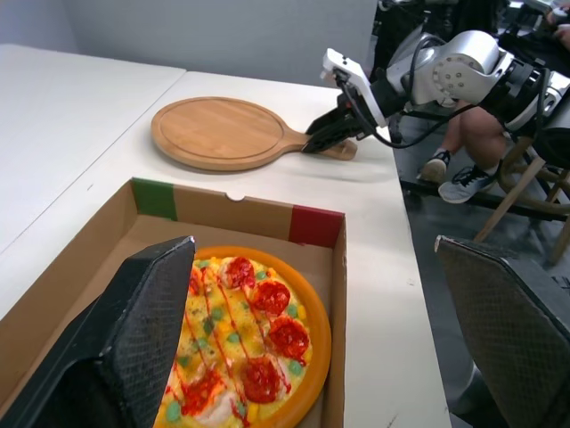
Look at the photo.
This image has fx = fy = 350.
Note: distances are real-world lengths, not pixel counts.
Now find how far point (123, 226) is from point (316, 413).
243 millimeters
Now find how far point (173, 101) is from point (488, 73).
477 millimeters
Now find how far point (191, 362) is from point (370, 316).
163 millimeters
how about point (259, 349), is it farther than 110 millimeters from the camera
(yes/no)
Yes
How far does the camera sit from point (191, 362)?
233 millimeters
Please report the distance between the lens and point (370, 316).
316 millimeters
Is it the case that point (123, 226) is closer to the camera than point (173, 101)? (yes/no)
Yes
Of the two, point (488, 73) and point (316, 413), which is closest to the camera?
Point (316, 413)
